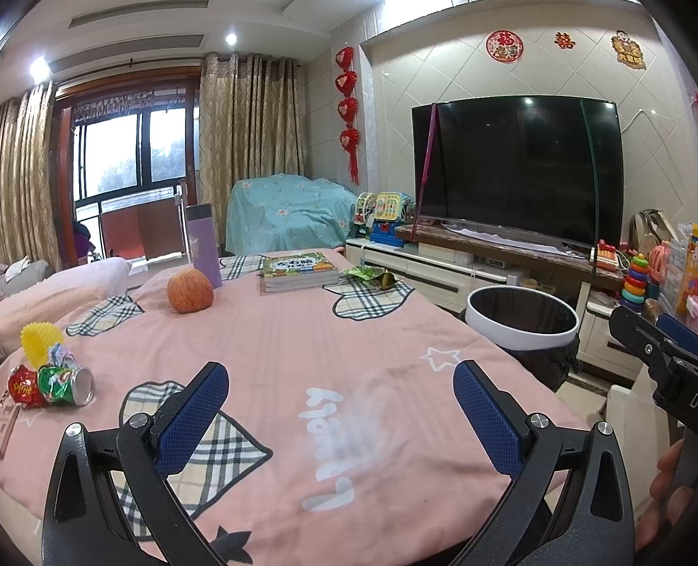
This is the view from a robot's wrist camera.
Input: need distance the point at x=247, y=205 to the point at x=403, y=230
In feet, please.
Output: Close to 4.2 feet.
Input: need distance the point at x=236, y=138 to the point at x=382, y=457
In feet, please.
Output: Close to 8.8 feet.
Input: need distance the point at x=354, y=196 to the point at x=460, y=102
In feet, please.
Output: Close to 3.7 feet.
